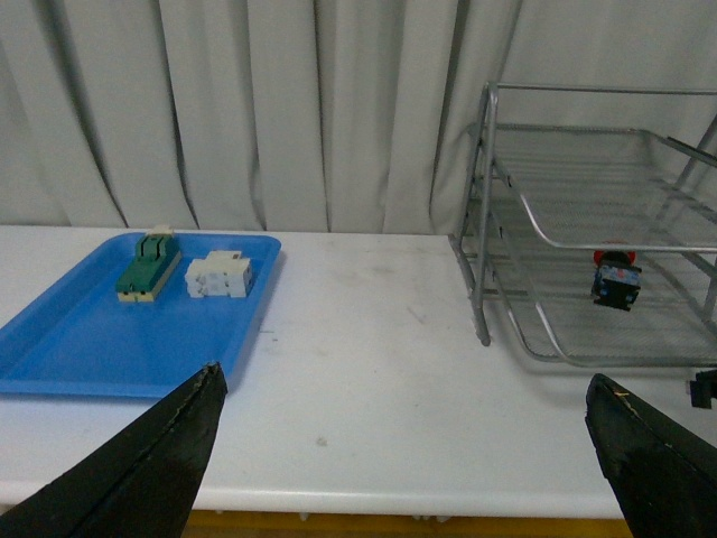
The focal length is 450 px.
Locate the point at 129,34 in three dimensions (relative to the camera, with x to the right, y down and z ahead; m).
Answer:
(-0.305, -0.322, 0.590)

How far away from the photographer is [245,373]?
473 mm

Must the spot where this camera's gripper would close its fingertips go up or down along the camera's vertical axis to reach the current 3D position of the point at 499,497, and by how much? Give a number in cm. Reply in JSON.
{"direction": "down", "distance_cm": 15.6}

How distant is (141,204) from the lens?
2.411 feet

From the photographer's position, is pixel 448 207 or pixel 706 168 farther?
pixel 448 207

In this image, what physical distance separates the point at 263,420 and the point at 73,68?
567 millimetres

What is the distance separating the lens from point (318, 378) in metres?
0.47

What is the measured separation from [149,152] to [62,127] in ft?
0.41

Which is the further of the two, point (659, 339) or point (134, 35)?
point (134, 35)

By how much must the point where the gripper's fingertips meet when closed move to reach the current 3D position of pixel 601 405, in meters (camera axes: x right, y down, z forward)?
(0.042, 0.006, -0.008)

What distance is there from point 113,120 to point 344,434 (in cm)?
56.7

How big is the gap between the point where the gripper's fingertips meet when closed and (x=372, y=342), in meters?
0.42

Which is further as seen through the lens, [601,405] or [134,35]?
[134,35]

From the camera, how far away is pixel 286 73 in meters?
0.61

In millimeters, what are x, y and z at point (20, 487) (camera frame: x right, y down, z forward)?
(-274, 171, 360)

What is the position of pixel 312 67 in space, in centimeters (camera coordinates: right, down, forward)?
(-6.3, -28.4, 60.8)

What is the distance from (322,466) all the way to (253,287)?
0.26 metres

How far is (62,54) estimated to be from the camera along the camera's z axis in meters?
0.61

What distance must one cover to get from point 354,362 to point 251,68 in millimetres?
427

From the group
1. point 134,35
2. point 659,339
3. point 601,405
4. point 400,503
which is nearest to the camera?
point 601,405

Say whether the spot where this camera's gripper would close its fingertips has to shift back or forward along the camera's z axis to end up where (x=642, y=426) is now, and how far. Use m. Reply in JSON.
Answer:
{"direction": "back", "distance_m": 0.021}

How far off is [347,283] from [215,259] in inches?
7.27

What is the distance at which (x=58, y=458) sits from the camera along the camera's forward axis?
38.1 cm

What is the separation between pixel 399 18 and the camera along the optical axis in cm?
57.9

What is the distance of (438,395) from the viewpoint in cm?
45.0

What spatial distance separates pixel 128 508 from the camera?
0.07 m

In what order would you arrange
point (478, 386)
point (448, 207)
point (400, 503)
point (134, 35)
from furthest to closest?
point (448, 207) > point (134, 35) > point (478, 386) > point (400, 503)
